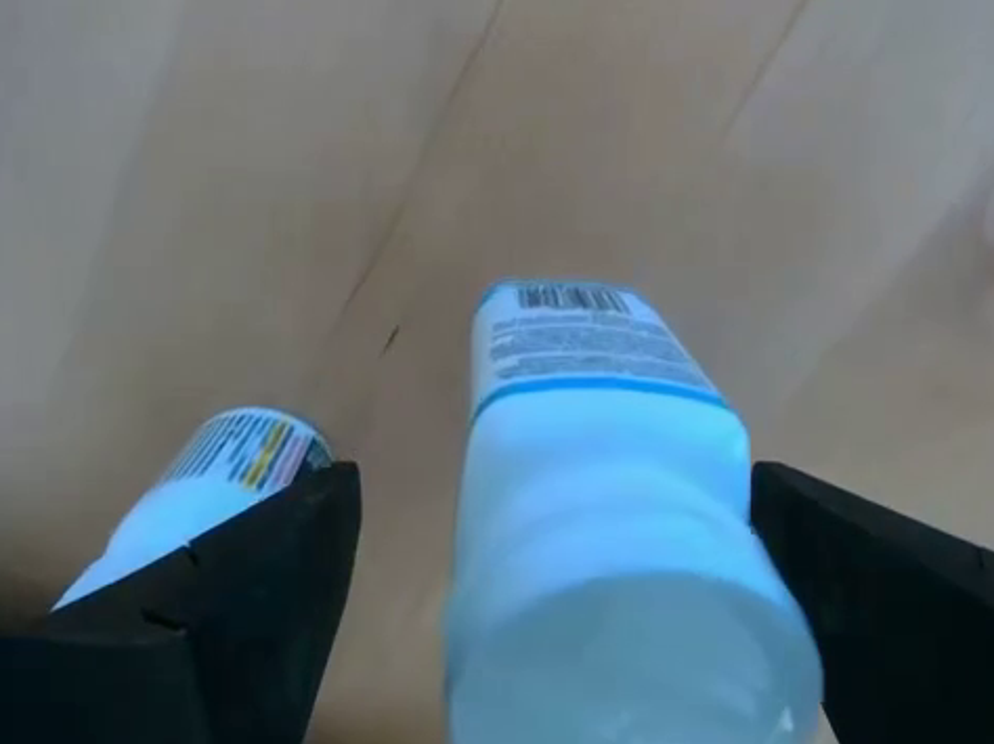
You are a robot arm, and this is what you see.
Question: To make the white bottle @ [630, 644] as far from the camera as the blue-banded label @ [569, 334], which way would the white bottle @ [630, 644] need to move, away from the camera or toward the camera?
Answer: away from the camera

Question: Should the photographer's focus distance for the blue-banded label @ [569, 334] be set nearer or farther compared with that for the white bottle @ [630, 644]?
Answer: farther

